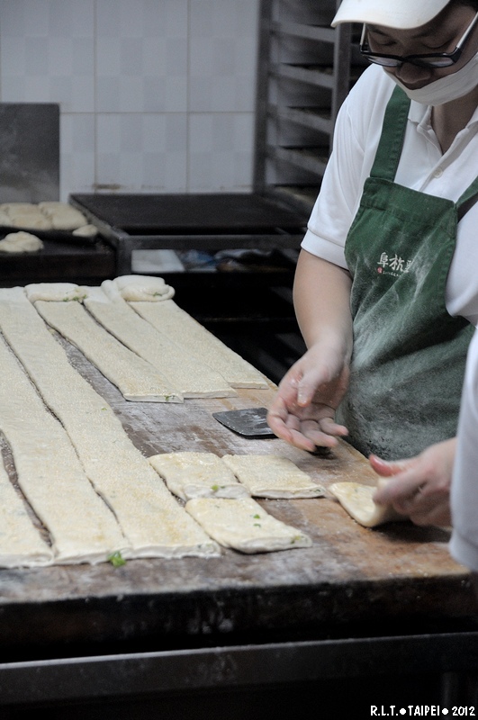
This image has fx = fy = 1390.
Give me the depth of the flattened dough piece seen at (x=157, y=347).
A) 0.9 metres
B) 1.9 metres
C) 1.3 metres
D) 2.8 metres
D
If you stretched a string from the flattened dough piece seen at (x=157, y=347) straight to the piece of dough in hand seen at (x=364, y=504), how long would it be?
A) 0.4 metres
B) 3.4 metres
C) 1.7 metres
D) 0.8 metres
D
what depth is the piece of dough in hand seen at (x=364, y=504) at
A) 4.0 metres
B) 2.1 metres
B
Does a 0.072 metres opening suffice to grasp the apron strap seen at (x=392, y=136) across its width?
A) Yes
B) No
A
